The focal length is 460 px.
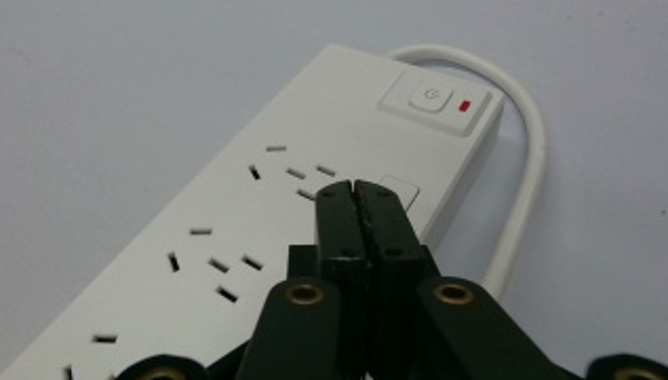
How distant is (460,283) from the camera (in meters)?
0.073

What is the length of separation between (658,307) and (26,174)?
264 millimetres

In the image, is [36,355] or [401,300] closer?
[401,300]

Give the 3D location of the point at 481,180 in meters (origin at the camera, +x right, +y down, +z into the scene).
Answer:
(0.060, -0.004, 0.190)

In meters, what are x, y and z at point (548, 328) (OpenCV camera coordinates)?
(0.069, 0.044, 0.150)

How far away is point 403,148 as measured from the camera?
0.560 ft

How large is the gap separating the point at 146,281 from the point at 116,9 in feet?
0.788

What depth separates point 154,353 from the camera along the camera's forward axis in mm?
129

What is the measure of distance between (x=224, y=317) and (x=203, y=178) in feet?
0.188

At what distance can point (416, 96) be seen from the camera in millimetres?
185

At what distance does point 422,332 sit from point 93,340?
109 mm

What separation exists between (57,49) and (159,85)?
3.59 inches

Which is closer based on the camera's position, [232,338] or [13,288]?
[232,338]

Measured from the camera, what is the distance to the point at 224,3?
0.297 m

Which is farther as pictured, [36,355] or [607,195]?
[607,195]

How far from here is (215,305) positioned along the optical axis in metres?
0.137

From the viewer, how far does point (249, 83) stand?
0.242 m

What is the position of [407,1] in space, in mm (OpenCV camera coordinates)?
(44, -114, 278)

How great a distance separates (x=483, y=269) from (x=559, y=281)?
25 mm

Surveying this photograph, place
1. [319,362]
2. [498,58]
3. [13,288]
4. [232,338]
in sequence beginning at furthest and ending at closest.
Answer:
[498,58] → [13,288] → [232,338] → [319,362]

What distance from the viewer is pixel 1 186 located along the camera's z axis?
209mm

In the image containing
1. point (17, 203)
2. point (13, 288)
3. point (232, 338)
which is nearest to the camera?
point (232, 338)

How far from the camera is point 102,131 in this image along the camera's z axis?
0.227m
